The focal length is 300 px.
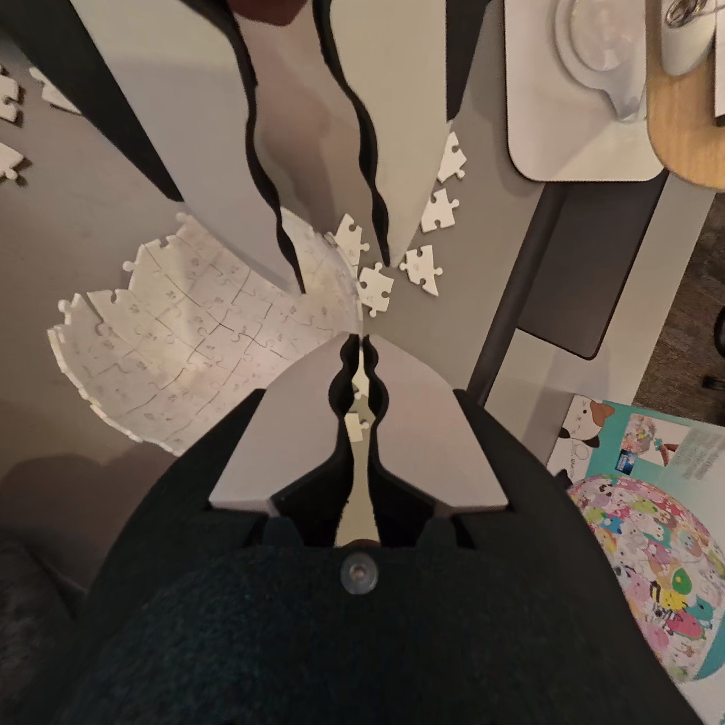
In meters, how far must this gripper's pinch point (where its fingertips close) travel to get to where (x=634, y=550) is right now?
0.244

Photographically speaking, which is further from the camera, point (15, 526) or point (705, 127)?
point (15, 526)

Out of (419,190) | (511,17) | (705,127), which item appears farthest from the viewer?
(511,17)

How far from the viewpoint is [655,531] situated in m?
0.203

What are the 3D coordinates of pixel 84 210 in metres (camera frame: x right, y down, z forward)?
(-0.180, -0.099, 0.197)

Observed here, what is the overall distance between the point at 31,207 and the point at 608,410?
0.444 metres

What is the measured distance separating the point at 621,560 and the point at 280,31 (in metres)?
0.440

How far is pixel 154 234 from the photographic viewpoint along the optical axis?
20.7cm

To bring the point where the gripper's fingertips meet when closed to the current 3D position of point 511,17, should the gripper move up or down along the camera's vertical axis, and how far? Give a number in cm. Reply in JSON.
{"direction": "up", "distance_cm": 26.0}

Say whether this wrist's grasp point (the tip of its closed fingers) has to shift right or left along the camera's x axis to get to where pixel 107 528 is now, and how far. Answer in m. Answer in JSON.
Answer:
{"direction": "left", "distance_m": 0.183}

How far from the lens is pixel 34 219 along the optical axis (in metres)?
0.192

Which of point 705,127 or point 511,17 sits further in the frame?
point 511,17

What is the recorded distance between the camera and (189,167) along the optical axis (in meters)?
0.080

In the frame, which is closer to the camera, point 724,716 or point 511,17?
point 724,716

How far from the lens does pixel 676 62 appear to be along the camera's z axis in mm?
137

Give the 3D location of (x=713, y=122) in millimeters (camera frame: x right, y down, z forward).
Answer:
(159, -108, 137)

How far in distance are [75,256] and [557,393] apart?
397 mm

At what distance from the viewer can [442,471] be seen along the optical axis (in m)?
0.070

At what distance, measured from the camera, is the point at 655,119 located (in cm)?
15.0

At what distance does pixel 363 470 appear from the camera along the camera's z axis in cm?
25.6

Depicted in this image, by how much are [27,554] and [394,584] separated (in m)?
0.295

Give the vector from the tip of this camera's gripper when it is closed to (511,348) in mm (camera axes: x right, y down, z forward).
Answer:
(135, -2, 132)

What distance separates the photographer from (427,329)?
256mm

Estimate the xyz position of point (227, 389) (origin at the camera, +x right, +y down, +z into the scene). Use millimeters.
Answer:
(-91, 18, 205)

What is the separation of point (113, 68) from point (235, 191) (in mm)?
31

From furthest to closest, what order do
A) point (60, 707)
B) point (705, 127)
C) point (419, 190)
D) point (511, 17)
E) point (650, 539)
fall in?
point (511, 17) → point (650, 539) → point (705, 127) → point (419, 190) → point (60, 707)

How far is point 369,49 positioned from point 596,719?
0.404 ft
